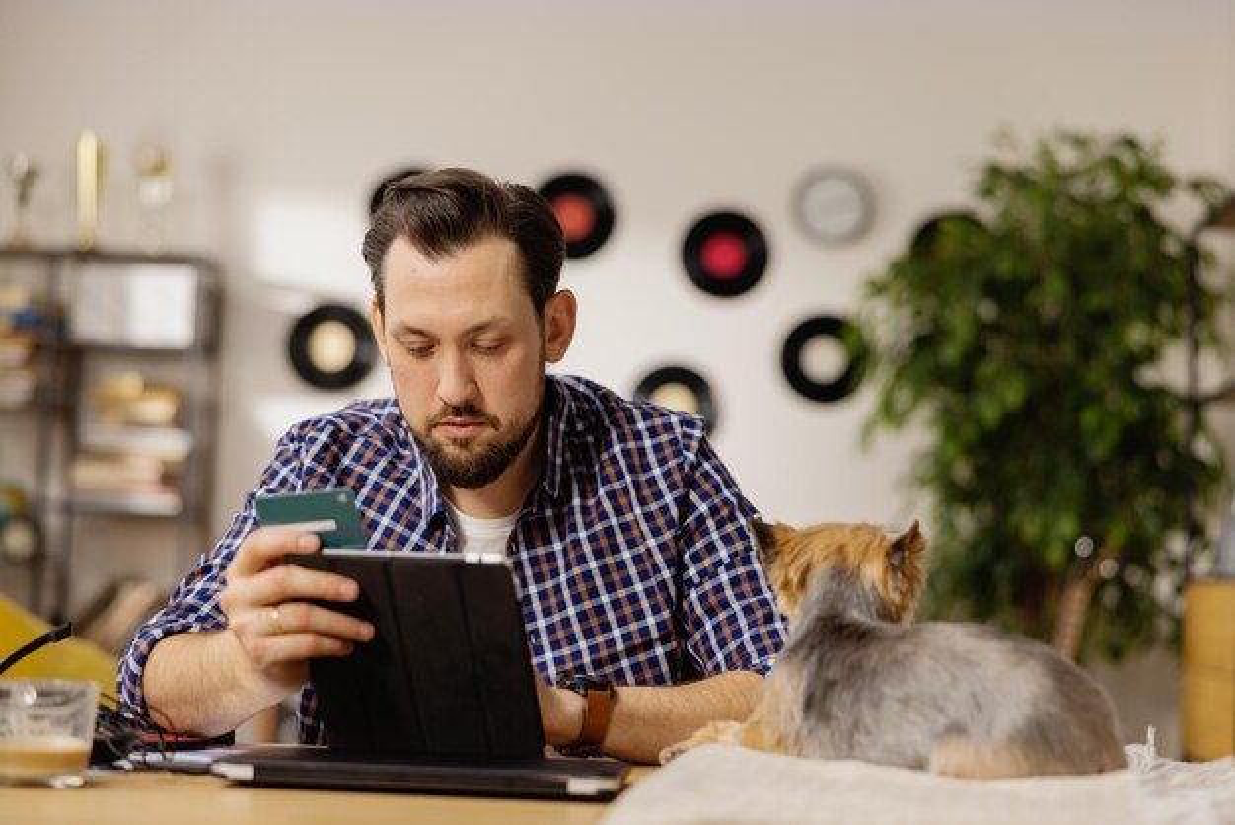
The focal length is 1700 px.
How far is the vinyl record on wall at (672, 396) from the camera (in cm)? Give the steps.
Edges: (637, 384), (718, 422)
Physical span ≈ 33.3 cm
Span in the image = sqrt((718 - 637)^2 + (422 - 384)^2) = 89 px
Distance = focal length * physical span / span in the image = 1700 * 33.3 / 89 = 636.1 cm
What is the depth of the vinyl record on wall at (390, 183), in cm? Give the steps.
Edges: (368, 214), (422, 168)
Physical span ≈ 26.6 cm
Span in the image = sqrt((422 - 368)^2 + (214 - 168)^2) = 71 px
Distance = focal length * physical span / span in the image = 1700 * 26.6 / 71 = 636.9 cm
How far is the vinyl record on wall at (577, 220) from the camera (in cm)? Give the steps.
Edges: (562, 172), (596, 252)
Physical span ≈ 32.2 cm
Span in the image = sqrt((596 - 562)^2 + (252 - 172)^2) = 87 px
Distance = focal length * physical span / span in the image = 1700 * 32.2 / 87 = 629.2 cm
